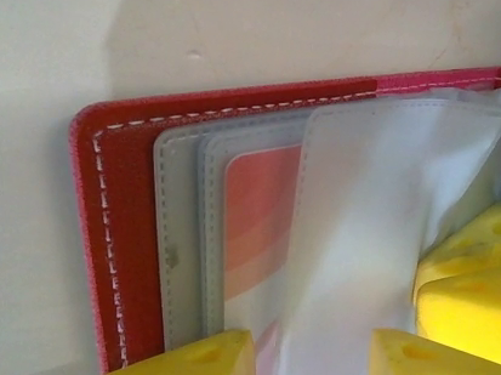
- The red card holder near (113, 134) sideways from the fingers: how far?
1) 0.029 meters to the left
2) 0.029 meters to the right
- 1
